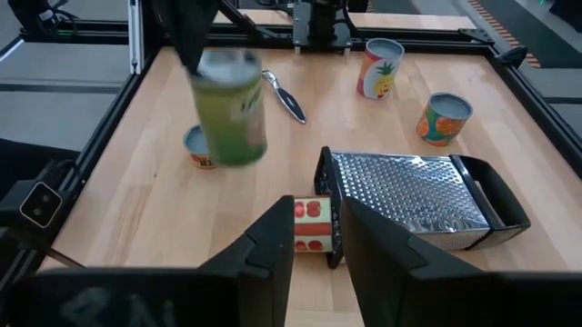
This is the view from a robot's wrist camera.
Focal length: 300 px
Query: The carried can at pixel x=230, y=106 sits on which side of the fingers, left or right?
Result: left
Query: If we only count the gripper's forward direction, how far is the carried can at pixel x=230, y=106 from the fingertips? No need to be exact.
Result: 162 millimeters
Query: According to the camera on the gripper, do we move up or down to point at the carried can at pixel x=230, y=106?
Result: up
